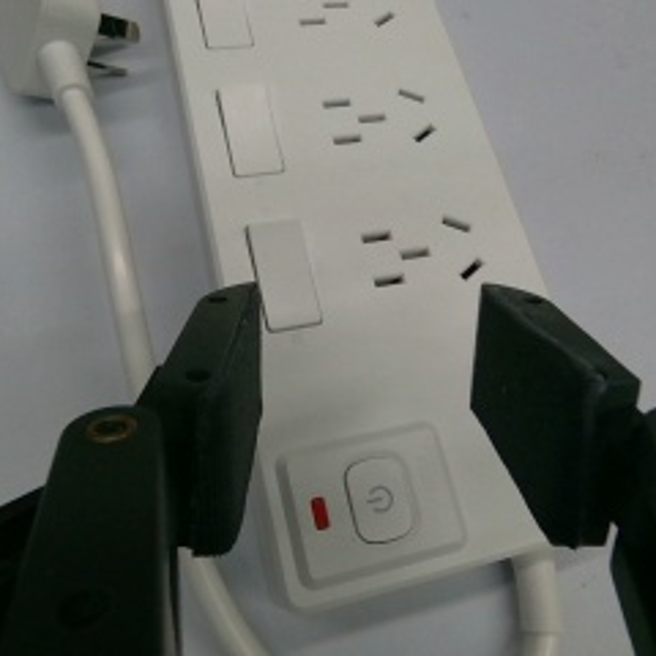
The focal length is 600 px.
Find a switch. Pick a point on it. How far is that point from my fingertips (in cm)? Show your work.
Where the fingertips would meet: at (381, 338), depth ≈ 11.2 cm
Switch: at (378, 476), depth ≈ 13.2 cm
Ahead = object depth - fingertip depth = 13.2 - 11.2 = 2.0 cm
Right of the fingertips ≈ 0.1 cm
Down from the fingertips ≈ 3.1 cm
Straight-line distance = √(ahead² + right² + down²) = √(2.0² + 0.1² + 3.1²) = 3.7 cm
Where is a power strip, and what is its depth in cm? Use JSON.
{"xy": [359, 206], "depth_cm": 15.9}
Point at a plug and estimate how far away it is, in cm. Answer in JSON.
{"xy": [20, 42], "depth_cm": 16.7}
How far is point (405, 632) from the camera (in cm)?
14.7
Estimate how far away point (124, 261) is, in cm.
13.8
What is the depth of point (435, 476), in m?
0.135
